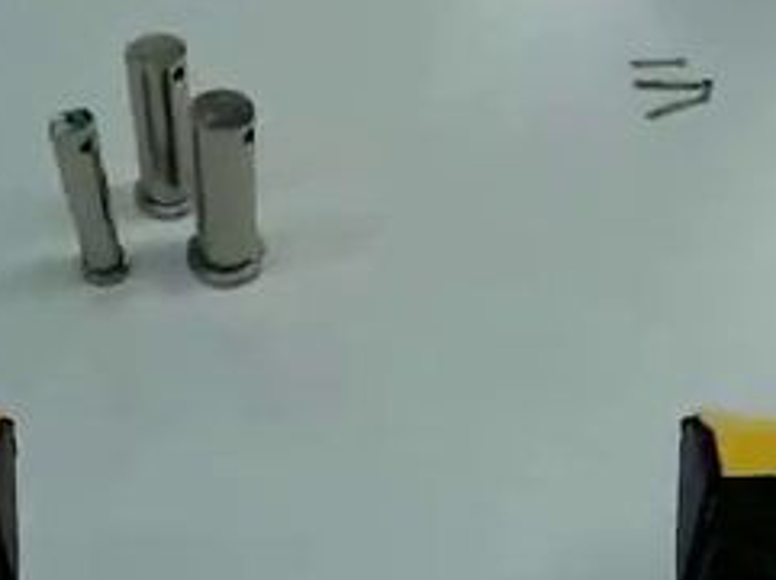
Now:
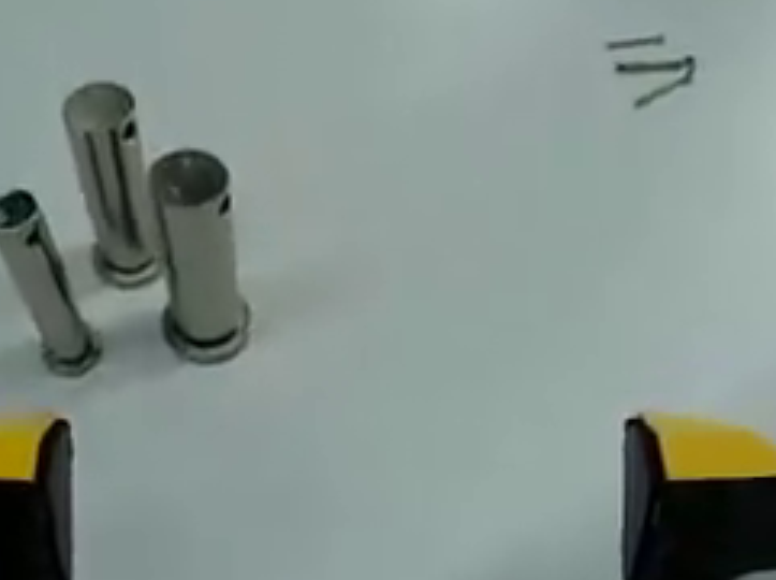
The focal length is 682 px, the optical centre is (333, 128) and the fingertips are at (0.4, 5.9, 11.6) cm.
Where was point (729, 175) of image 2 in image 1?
[736, 191]
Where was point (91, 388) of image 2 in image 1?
[118, 298]
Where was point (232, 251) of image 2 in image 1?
[253, 185]
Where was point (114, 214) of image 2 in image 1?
[158, 150]
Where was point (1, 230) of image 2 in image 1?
[61, 138]
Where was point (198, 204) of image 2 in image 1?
[227, 130]
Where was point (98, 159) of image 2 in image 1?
[150, 97]
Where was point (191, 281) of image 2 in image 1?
[216, 211]
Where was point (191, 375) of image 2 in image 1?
[209, 296]
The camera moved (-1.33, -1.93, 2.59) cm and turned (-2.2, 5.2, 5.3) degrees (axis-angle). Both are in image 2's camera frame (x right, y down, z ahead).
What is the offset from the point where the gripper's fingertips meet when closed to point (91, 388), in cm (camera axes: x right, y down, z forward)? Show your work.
Match in image 1: (118, 298)
Lens distortion: too large to triangulate
Depth ≈ 17.6 cm
Right of the camera ≈ -6.9 cm
Down from the camera ≈ 7.4 cm
From the fingertips = (right, down, depth) − fingertips = (-6.9, 7.4, 17.6) − (0.4, 5.9, 11.6) = (-7.3, 1.5, 6.0) cm
Is that point where the fingertips would close? no
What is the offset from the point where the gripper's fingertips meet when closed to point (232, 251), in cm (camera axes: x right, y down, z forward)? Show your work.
Match in image 1: (253, 185)
Lens distortion: small
With the camera's turn undone = (253, 185) rotated by (2.2, -5.2, -5.3) degrees = (194, 169)
Parallax in y = 169 − 251 = -82 px
Pixels from centre = 169 − 128 = 41 px
Depth = (focal length × move down − pixels from centre × move ahead) ÷ parallax = (682 × (-1.93) − 41 × 2.59) ÷ (-82) = (-1316.26 − 106.19) ÷ (-82) = -1422.45 ÷ (-82) = 17.3 cm
Right of the camera = (x − centre x) × depth ÷ focal length = (232 − 333) × 17.3 ÷ 682 = -2.6 cm
Down from the camera = (y − centre y) × depth ÷ focal length = (251 − 128) × 17.3 ÷ 682 = 3.1 cm
From the fingertips = (right, down, depth) − fingertips = (-2.6, 3.1, 17.3) − (0.4, 5.9, 11.6) = (-3.0, -2.8, 5.7) cm
Is that point where the fingertips would close? no
